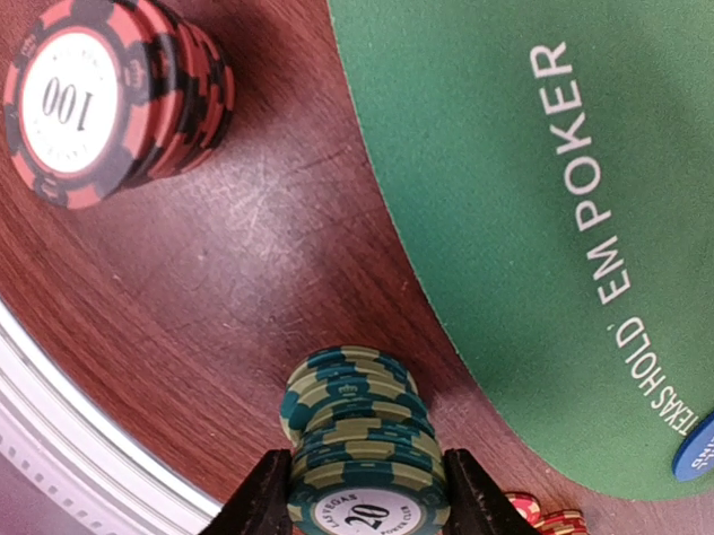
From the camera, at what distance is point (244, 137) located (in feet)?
0.278

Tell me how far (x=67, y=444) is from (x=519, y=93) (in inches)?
8.73

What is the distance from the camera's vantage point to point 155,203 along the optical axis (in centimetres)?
9.2

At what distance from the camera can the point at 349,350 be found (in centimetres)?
10.2

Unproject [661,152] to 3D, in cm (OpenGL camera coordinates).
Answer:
(8.1, 3.1, -7.7)

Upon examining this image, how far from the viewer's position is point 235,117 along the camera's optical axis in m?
0.083

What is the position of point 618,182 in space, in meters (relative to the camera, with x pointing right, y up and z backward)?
(0.067, 0.022, -0.081)

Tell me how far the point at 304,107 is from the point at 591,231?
77 millimetres

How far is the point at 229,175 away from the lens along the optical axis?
8.8 cm

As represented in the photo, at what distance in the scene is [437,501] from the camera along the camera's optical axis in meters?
0.072

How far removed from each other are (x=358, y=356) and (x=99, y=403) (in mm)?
108

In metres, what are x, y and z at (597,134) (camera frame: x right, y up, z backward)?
(0.059, 0.032, -0.077)

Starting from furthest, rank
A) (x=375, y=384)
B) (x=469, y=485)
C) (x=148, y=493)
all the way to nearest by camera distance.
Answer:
(x=148, y=493)
(x=375, y=384)
(x=469, y=485)

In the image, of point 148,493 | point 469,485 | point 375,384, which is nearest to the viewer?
point 469,485

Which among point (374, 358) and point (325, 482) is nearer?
point (325, 482)

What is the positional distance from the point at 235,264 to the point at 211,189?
0.021m

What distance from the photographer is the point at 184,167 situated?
0.080 m

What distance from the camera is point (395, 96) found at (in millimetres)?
78

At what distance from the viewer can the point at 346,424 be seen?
0.083m

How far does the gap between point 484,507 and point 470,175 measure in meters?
0.071

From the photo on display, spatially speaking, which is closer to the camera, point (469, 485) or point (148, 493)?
point (469, 485)

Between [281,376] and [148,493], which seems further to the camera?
[148,493]
